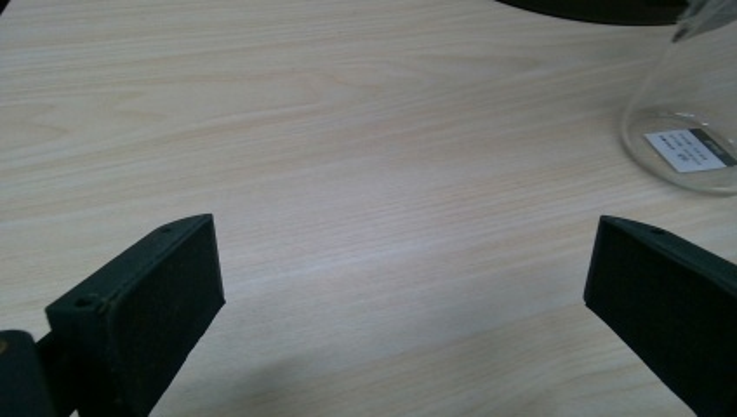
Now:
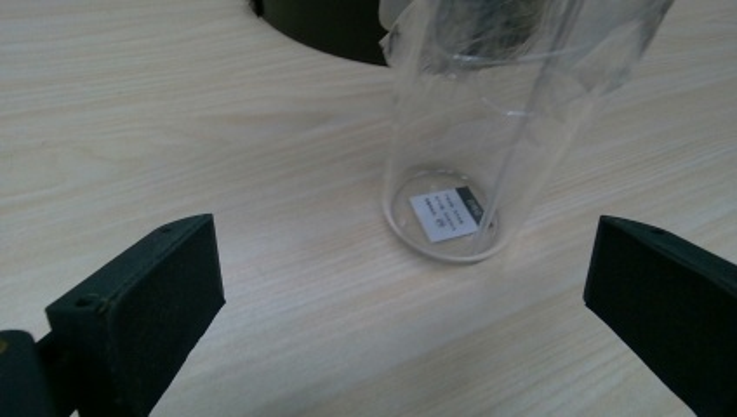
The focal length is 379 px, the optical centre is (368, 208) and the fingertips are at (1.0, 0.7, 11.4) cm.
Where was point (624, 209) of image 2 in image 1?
out of view
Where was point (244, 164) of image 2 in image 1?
[473, 96]
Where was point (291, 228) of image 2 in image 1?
[535, 152]
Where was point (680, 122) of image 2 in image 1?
out of view
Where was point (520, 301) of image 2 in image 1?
out of view
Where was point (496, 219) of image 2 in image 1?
out of view
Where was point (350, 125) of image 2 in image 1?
[561, 70]
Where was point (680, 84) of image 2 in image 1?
out of view
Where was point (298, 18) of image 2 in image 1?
out of view
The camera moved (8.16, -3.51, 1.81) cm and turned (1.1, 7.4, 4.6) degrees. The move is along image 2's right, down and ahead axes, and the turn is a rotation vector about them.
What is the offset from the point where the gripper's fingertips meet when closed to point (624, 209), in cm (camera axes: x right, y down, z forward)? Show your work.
Same point in image 1: out of view, so can't triangulate
Estimated depth ≈ 17.7 cm
Right of the camera ≈ 12.1 cm
Down from the camera ≈ 0.0 cm
Offset = (right, down, depth) - fingertips = (12.1, 0.0, 17.7) - (1.0, 0.7, 11.4) = (11.1, -0.7, 6.3) cm
Would the fingertips close on that exact spot? no
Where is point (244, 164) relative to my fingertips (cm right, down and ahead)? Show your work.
Same point in image 1: (473, 96)
Lens distortion: small
With the camera's turn undone = (473, 96) rotated by (-1.1, -7.4, -4.6) degrees = (413, 101)
Parallax in x = 413 - 244 = 169 px
Pixels from centre = 413 - 368 = 45 px
Depth = (focal length · move right - pixels from centre · move ahead) / parallax = (379 · 8.16 - 45 · 1.81) / 169 = (3092.64 - 81.45) / 169 = 3011.19 / 169 = 17.8 cm
Right of the camera = (x - centre x) · depth / focal length = (244 - 368) · 17.8 / 379 = -5.8 cm
Down from the camera = (y - centre y) · depth / focal length = (164 - 208) · 17.8 / 379 = -2.1 cm
Offset = (right, down, depth) - fingertips = (-5.8, -2.1, 17.8) - (1.0, 0.7, 11.4) = (-6.8, -2.8, 6.4) cm
Would the fingertips close on that exact spot? no
